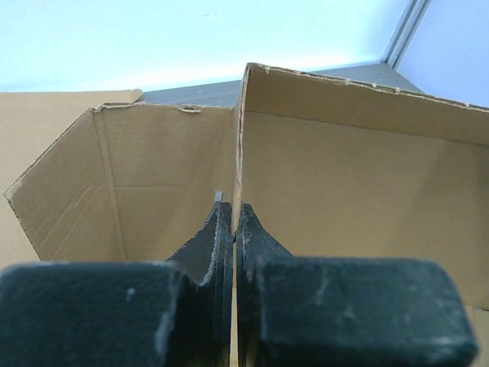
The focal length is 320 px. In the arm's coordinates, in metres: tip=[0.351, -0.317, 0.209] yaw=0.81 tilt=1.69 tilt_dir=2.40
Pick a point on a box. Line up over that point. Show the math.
Box: at (348, 167)
Going straight down, the gripper lands at: (212, 349)
Gap right in the picture ~ 0.076 m
Gap up in the picture ~ 0.057 m
Picture right, in the arm's axes = (cos(yaw), sin(yaw)) = (cos(0.81), sin(0.81)) = (0.689, 0.724)
Picture up, in the arm's axes = (-sin(yaw), cos(yaw)) = (-0.724, 0.689)
Move = gap right * picture right + gap up * picture up = 0.076 * (0.689, 0.724) + 0.057 * (-0.724, 0.689) = (0.011, 0.094) m
Target = tip + move = (0.351, -0.317) + (0.011, 0.094) = (0.362, -0.223) m
Length of the move = sqrt(0.011**2 + 0.094**2) = 0.095 m
Already lined up (within 0.02 m)? 0.095 >= 0.02, so no
